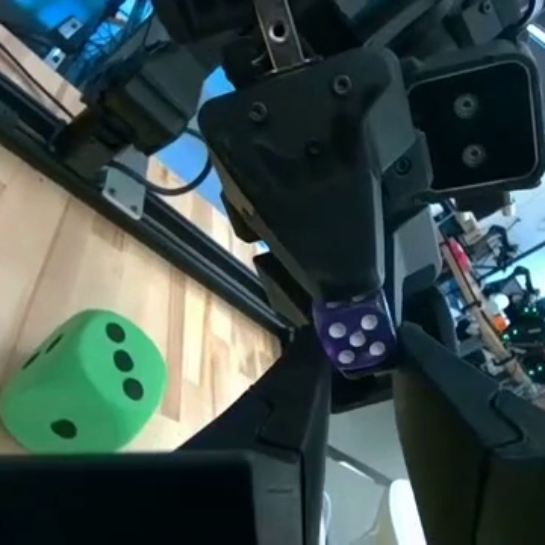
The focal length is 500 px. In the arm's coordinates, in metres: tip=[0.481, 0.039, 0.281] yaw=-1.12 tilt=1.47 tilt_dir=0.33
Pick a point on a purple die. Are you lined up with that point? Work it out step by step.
Purple die: pixel (355, 335)
Where the gripper would land, going straight down: left of the picture
Gap right in the picture ≈ -0.013 m (as if seen from straight overhead; perspective puts the point's pixel right of the landing spot)
Gap up in the picture ≈ -0.009 m
Picture right, in the arm's axes = (cos(yaw), sin(yaw)) = (cos(-1.12), sin(-1.12)) = (0.436, -0.900)
Picture up, in the arm's axes = (-sin(yaw), cos(yaw)) = (0.900, 0.436)
Move = gap right × picture right + gap up × picture up = -0.013 × (0.436, -0.900) + (-0.009) × (0.900, 0.436) = (-0.014, 0.008) m
Target = tip + move = (0.481, 0.039) + (-0.014, 0.008) = (0.467, 0.047) m
Length of the move = √((-0.014)² + 0.008²) = 0.016 m
Lined up (within 0.02 m)? 0.016 < 0.02, so yes
